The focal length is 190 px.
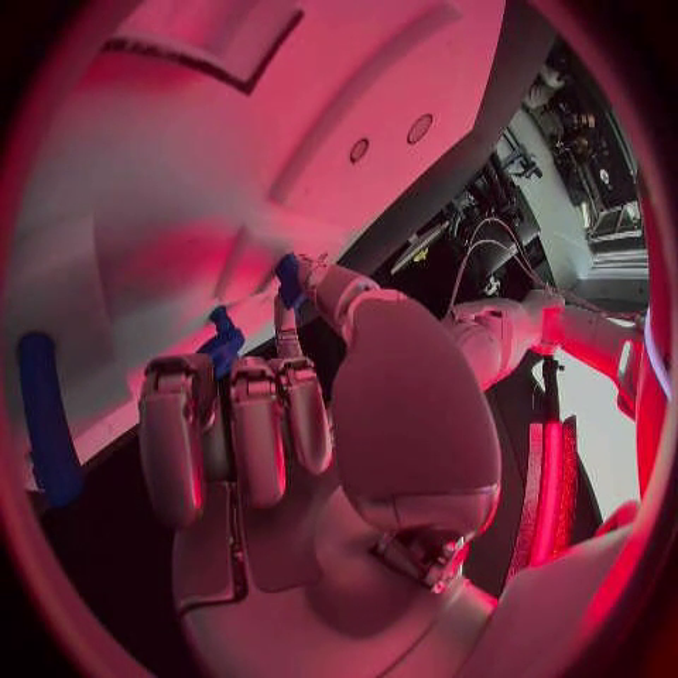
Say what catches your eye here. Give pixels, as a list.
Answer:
- board (170, 170)

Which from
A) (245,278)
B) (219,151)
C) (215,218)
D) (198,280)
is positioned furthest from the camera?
(245,278)

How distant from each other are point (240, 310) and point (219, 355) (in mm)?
41

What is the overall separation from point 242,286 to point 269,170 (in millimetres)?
70

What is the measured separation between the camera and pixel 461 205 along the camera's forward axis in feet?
2.968

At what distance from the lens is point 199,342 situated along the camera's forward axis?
14.3 centimetres

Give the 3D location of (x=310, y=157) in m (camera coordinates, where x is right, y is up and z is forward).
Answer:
(-0.011, 0.065, 0.070)

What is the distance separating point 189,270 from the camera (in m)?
0.077

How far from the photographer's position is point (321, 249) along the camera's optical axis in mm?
164

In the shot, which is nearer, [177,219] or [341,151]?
[177,219]

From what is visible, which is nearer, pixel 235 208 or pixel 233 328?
pixel 235 208

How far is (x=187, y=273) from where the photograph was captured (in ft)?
0.251

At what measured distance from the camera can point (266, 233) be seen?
3.84 inches

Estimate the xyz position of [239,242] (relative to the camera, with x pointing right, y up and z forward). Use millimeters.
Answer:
(-50, 41, 89)

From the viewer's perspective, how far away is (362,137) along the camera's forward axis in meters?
0.076

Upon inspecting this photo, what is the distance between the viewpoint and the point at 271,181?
0.238 feet

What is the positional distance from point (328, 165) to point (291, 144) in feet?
0.079

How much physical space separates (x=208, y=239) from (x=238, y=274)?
0.111 feet
